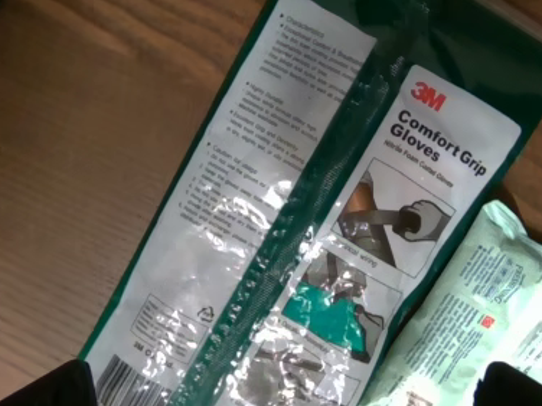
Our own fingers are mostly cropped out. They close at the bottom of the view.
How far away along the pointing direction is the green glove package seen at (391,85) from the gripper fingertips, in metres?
0.146 m
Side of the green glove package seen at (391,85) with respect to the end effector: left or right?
right
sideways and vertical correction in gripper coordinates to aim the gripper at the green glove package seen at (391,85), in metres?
right 0.050 m, then up 0.035 m
